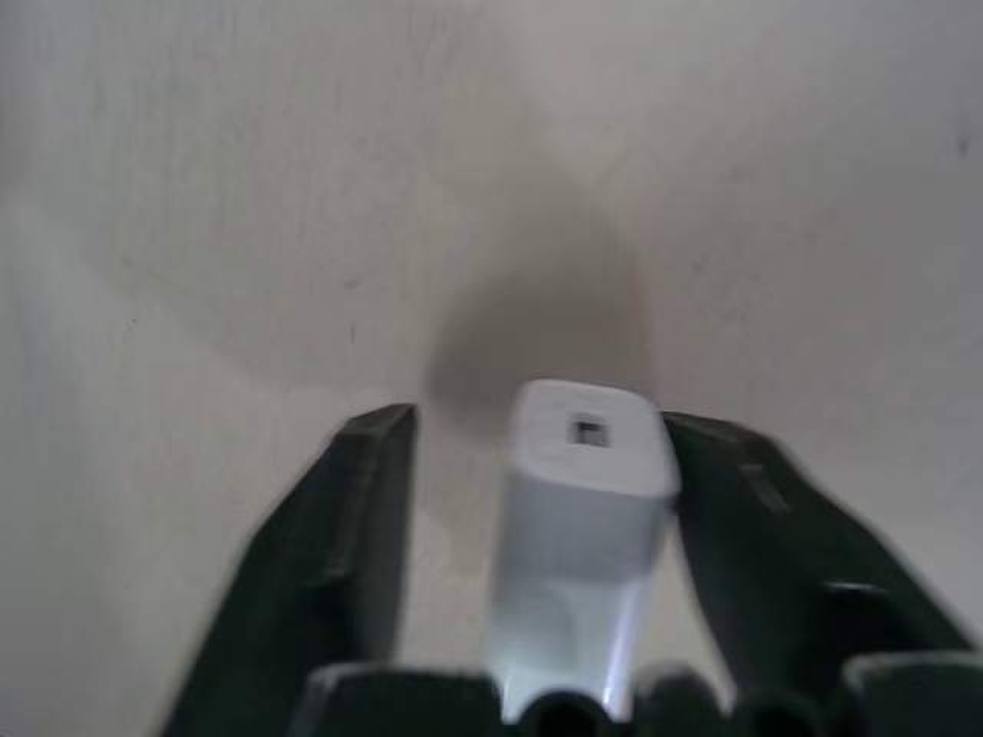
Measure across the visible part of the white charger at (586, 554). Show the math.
Real size ≈ 2.2 cm
Edge pixels: (498, 544), (653, 563)
Size in pixels = √((653 − 498)² + (563 − 544)²) = 156 px
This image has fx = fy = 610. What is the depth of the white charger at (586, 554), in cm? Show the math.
Distance = focal length × real size ÷ size in pixels = 610 × 2.2 ÷ 156 = 8.6 cm
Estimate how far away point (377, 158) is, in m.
0.105
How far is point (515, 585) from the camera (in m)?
0.088
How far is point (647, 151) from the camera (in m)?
0.097
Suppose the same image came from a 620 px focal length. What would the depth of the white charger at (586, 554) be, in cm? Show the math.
Distance = focal length × real size ÷ size in pixels = 620 × 2.2 ÷ 156 = 8.7 cm
